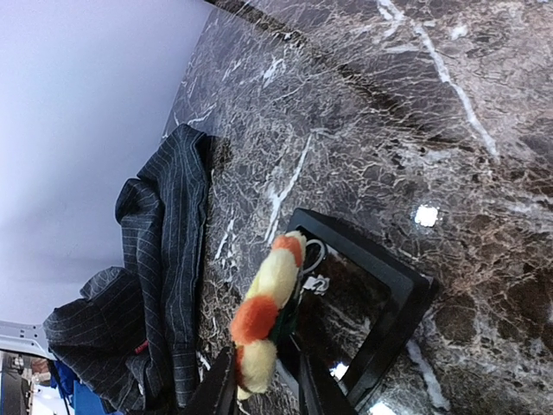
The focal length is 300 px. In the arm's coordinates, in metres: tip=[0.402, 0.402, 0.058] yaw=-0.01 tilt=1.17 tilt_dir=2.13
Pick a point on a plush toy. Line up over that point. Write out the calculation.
Plush toy: at (269, 303)
Going straight down, the gripper lands at: (343, 351)
Gap right in the image ≈ 0.017 m, ignoring height (the point only appears left of the landing spot because of the viewpoint)
Gap up in the image ≈ 0.018 m
Image right, in the arm's axes = (cos(yaw), sin(yaw)) = (cos(-0.01), sin(-0.01)) = (1.000, -0.010)
Image up, in the arm's axes = (-sin(yaw), cos(yaw)) = (0.010, 1.000)
Move = gap right × image right + gap up × image up = 0.017 × (1.000, -0.010) + 0.018 × (0.010, 1.000) = (0.017, 0.018) m
Target = tip + move = (0.402, 0.402) + (0.017, 0.018) = (0.419, 0.420) m
Distance to move = √(0.017² + 0.018²) = 0.025 m
Lined up before moving (within 0.02 m)? 0.025 ≥ 0.02, so no
